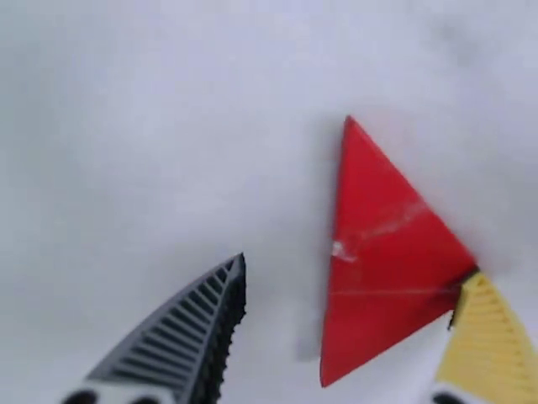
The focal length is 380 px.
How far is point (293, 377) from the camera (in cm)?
14.9
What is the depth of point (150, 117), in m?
0.11
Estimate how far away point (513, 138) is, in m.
0.10
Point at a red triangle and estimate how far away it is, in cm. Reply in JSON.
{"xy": [398, 264], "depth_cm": 11.2}
